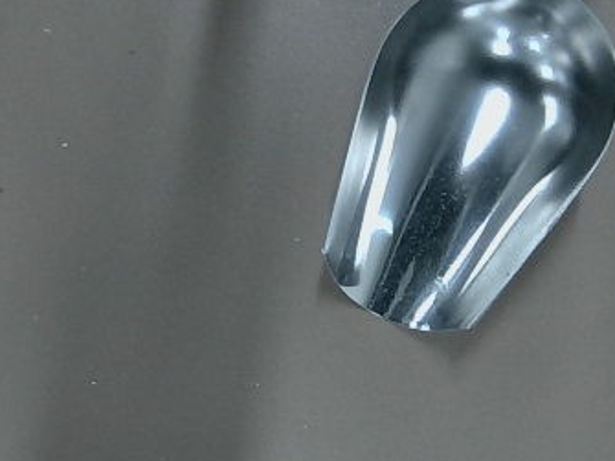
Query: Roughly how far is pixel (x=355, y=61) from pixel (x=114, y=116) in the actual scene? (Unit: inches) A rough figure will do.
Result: ~4 in
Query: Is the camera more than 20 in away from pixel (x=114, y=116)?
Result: no
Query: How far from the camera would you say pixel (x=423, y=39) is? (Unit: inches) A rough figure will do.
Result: ~13 in
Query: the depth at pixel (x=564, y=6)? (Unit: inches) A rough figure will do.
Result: ~13 in
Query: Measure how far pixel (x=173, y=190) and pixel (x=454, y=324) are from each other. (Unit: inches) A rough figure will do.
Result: ~5 in
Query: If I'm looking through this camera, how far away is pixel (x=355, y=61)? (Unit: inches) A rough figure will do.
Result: ~15 in
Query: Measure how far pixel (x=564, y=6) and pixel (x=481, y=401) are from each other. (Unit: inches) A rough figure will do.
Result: ~6 in
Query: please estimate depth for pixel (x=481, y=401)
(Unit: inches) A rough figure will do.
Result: ~14 in
